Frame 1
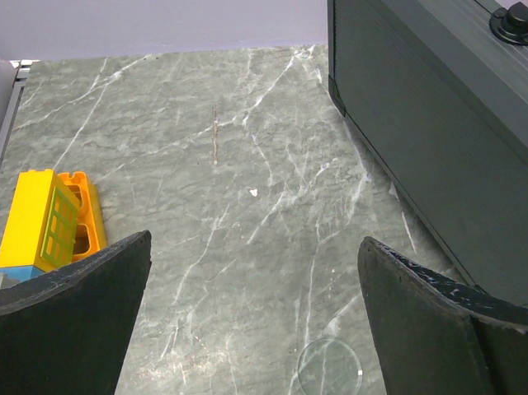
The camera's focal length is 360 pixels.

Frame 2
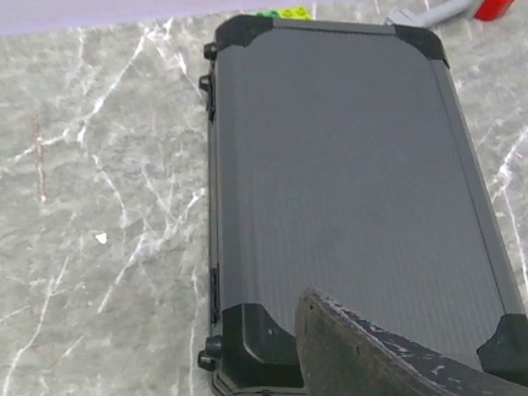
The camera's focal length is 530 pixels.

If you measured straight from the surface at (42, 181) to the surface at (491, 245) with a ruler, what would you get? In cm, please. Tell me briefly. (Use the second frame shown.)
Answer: Roughly 37.1 centimeters in a straight line.
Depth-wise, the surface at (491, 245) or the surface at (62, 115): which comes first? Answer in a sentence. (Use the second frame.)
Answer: The surface at (491, 245) is nearer the lens.
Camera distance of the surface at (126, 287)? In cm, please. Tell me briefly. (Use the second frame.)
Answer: 43.0 centimeters.
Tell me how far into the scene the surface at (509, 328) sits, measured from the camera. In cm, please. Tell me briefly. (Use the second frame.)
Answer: 37.4 centimeters from the camera.
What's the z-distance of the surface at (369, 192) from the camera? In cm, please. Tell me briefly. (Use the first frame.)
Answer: Close to 45.1 centimeters.
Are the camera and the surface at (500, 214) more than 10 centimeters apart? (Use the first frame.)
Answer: yes
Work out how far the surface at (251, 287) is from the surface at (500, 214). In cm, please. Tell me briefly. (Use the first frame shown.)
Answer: Straight line: 24.7 centimeters.
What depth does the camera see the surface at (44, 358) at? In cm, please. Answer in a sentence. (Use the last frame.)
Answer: The depth is 38.2 centimeters.
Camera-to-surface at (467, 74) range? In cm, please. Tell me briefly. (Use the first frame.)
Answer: Roughly 21.5 centimeters.
